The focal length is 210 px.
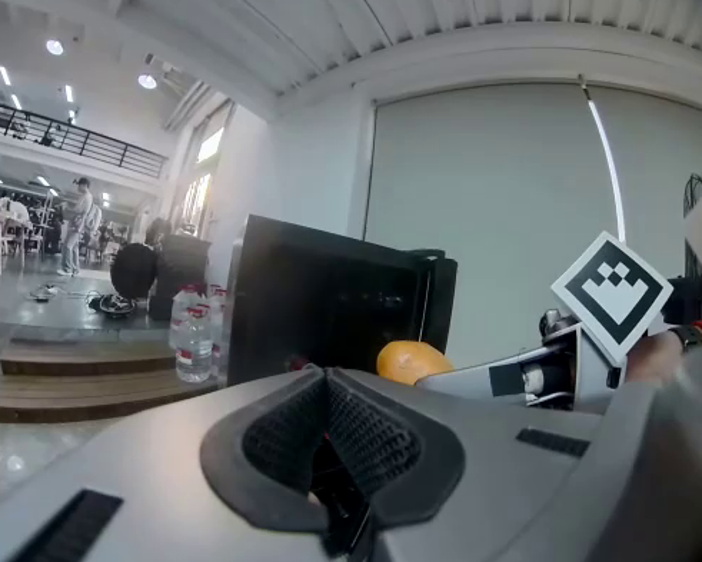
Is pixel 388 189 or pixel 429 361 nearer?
pixel 429 361

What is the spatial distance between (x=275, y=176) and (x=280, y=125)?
29.35 inches

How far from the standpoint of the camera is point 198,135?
4.656 meters

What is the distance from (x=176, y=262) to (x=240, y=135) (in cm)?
216.7

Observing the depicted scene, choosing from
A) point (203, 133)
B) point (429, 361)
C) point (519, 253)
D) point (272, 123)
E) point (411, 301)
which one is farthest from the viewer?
point (203, 133)

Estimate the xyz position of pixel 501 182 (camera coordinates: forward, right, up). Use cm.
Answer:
(130.1, 107.6, 67.0)

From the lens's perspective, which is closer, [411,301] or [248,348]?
[248,348]

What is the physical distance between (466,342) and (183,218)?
5755 mm

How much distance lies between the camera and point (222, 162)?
2.753 meters

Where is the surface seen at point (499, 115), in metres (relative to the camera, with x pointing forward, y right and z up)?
(1.270, 1.212, 1.260)

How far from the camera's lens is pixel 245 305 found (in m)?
0.282

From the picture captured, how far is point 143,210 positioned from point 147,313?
517.1 centimetres

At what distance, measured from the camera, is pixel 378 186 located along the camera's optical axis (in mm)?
1745

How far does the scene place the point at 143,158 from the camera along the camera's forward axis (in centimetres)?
398.7

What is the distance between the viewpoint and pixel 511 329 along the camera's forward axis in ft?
4.121

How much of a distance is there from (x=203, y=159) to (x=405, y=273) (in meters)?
5.734

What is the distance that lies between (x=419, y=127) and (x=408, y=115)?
0.205 meters

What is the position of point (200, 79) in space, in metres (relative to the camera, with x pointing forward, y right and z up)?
(1.332, -1.467, 2.051)

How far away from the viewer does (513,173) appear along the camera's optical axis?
1253mm

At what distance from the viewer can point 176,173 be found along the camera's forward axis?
4757 millimetres

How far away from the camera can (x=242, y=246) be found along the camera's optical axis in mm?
274

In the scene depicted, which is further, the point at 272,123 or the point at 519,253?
the point at 272,123

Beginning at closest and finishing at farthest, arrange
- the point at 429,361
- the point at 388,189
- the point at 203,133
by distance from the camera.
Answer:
the point at 429,361 < the point at 388,189 < the point at 203,133
